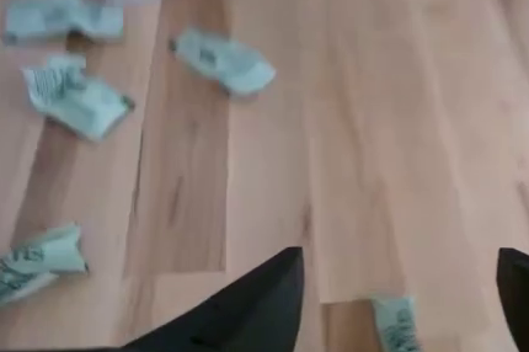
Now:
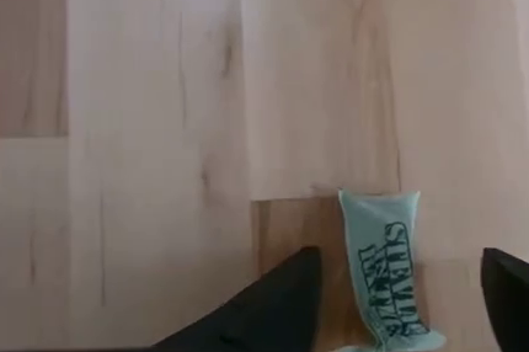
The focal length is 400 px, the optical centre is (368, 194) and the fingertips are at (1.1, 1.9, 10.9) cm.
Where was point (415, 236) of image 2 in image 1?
[416, 322]
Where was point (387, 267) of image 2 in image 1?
[401, 333]
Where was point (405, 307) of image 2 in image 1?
out of view
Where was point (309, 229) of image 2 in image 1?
[354, 321]
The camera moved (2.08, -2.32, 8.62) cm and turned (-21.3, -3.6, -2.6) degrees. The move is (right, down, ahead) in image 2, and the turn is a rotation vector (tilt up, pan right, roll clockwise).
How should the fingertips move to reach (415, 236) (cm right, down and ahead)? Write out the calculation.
In image 1: (416, 322)
Lens distortion: small
Without the rotation = (416, 322) rotated by (21.3, 3.6, 2.6) degrees = (437, 172)
Shift in y = 172 − 236 = -64 px
Pixels from centre = 172 − 194 = -22 px
Depth = (focal length × move down − pixels from centre × move ahead) / shift = (400 × (-2.32) − (-22) × 8.62) / (-64) = (-928 − (-189.64)) / (-64) = -738.36 / (-64) = 11.5 cm
Right of the camera = (x − centre x) × depth / focal length = (415 − 368) × 11.5 / 400 = 1.4 cm
Down from the camera = (y − centre y) × depth / focal length = (236 − 194) × 11.5 / 400 = 1.2 cm
Offset = (right, down, depth) − fingertips = (1.4, 1.2, 11.5) − (1.1, 1.9, 10.9) = (0.3, -0.7, 0.6) cm
Between the fingers? maybe
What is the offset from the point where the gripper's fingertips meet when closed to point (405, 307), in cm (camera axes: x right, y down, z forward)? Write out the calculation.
In image 1: out of view, so can't triangulate
Estimated depth ≈ 11.0 cm
Right of the camera = (x − centre x) × depth / focal length = (405 − 368) × 11.0 / 400 = 1.0 cm
Down from the camera = (y − centre y) × depth / focal length = (307 − 194) × 11.0 / 400 = 3.1 cm
Offset = (right, down, depth) − fingertips = (1.0, 3.1, 11.0) − (1.1, 1.9, 10.9) = (-0.1, 1.2, 0.1) cm
Between the fingers? maybe
